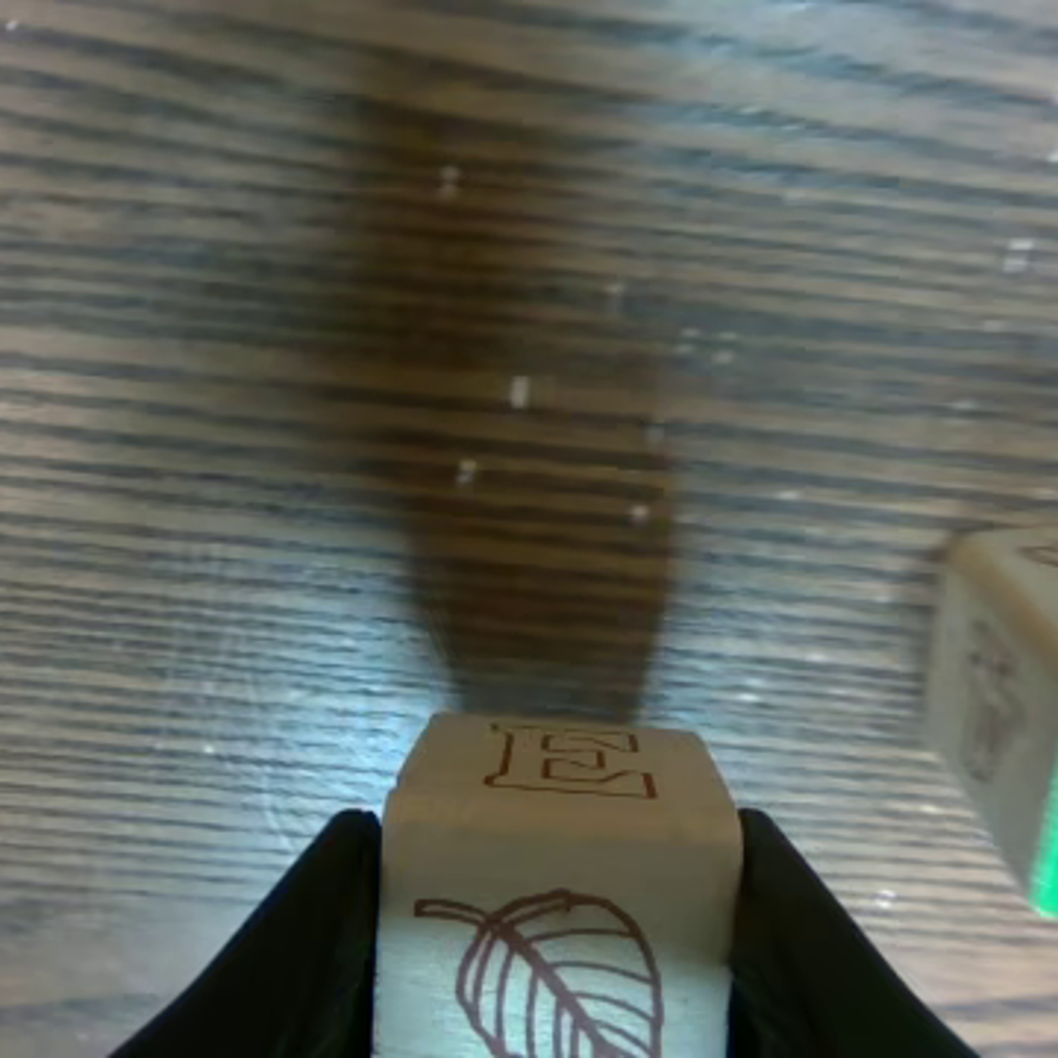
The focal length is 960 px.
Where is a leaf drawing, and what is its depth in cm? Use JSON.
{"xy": [559, 974], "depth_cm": 8.1}
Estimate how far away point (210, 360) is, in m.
0.102
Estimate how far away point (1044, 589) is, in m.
0.099
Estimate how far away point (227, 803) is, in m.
0.126
